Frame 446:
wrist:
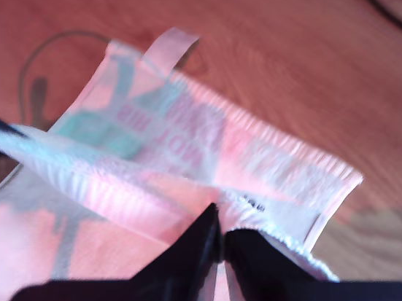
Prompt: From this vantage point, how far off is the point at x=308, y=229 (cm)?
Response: Roughly 22.4 cm.

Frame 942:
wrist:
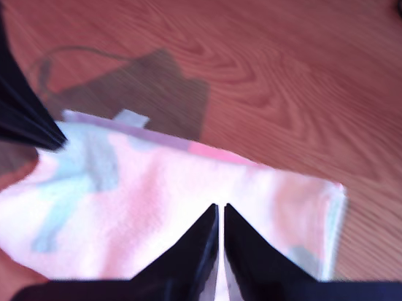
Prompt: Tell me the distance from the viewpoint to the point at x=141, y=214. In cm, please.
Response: Depth: 23.4 cm.

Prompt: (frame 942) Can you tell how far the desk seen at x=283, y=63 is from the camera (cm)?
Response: Approximately 29.4 cm.

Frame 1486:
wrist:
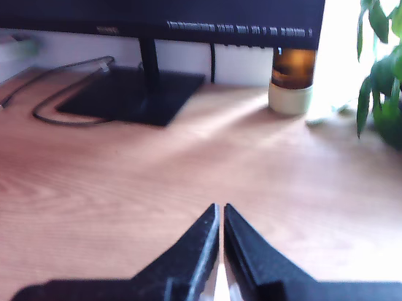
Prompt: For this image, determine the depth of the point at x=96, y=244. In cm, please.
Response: Somewhere near 28.8 cm.

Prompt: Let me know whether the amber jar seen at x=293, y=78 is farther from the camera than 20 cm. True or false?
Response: True.

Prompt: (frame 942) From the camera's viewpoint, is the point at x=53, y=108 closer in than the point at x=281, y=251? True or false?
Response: False.

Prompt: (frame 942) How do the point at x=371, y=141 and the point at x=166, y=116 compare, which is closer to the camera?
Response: The point at x=371, y=141 is closer to the camera.

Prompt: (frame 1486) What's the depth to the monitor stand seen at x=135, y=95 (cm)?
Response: The monitor stand seen at x=135, y=95 sits about 51.3 cm away.

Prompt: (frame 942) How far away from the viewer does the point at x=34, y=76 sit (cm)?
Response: Depth: 35.2 cm.

